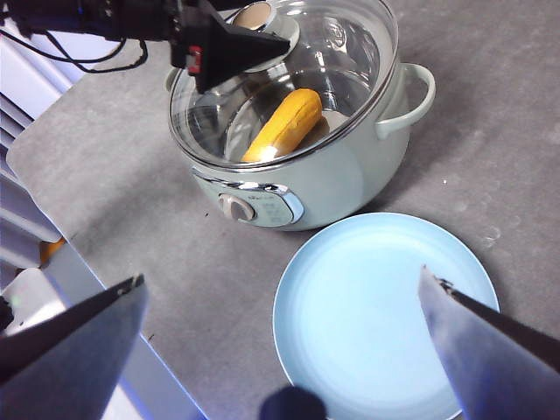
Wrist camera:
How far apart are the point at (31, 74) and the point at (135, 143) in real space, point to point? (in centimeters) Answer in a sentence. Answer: The point at (31, 74) and the point at (135, 143) sit about 84.7 cm from each other.
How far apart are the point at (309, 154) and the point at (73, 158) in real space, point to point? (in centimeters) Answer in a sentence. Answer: The point at (309, 154) and the point at (73, 158) sit about 49.4 cm from each other.
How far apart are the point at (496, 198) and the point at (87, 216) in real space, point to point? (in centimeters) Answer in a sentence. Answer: The point at (496, 198) and the point at (87, 216) sit about 53.2 cm from each other.
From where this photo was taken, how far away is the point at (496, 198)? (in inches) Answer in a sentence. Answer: The point at (496, 198) lies at roughly 15.8 in from the camera.
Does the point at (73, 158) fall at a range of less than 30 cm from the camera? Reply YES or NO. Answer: NO.
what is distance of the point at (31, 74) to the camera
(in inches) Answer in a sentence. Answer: The camera sees the point at (31, 74) at a depth of 47.5 in.
